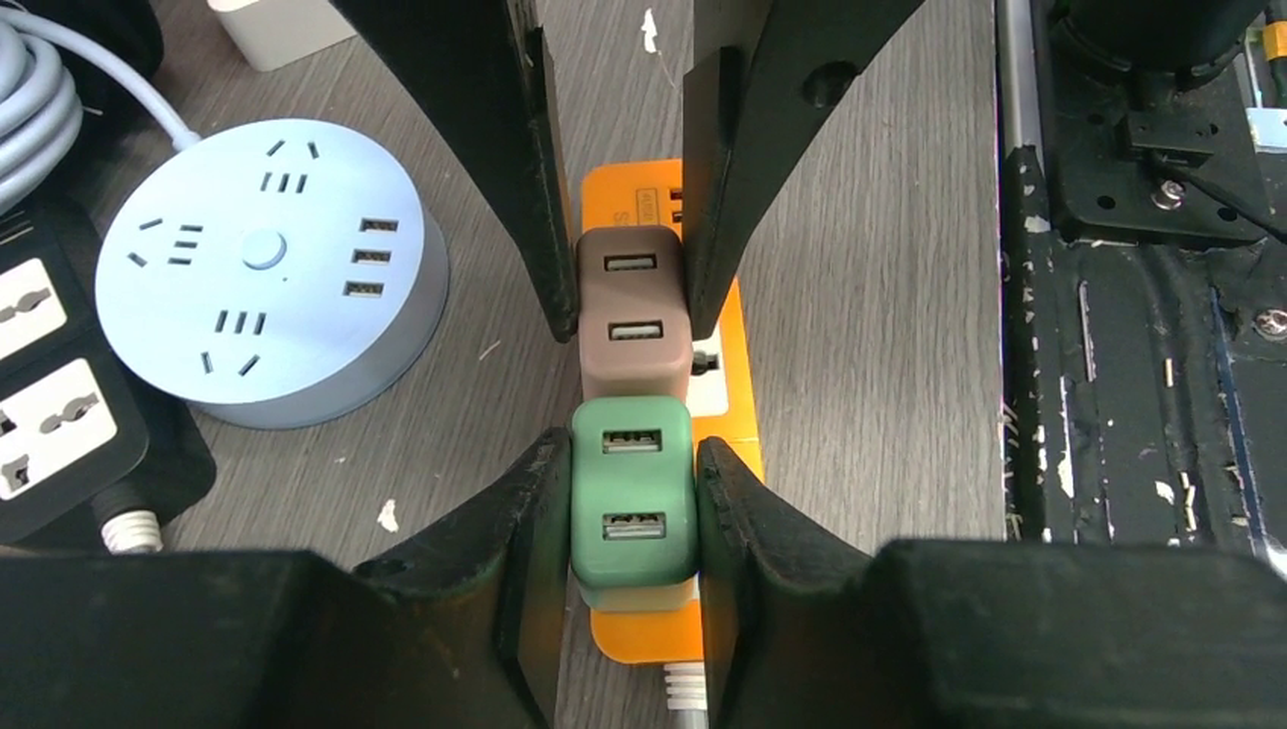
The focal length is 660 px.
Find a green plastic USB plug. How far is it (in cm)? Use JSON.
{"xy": [632, 432], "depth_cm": 13.6}
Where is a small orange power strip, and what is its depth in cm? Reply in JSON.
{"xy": [632, 193], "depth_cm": 22.0}
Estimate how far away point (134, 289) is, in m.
0.21
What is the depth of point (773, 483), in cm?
20.8
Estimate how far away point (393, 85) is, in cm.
28.9
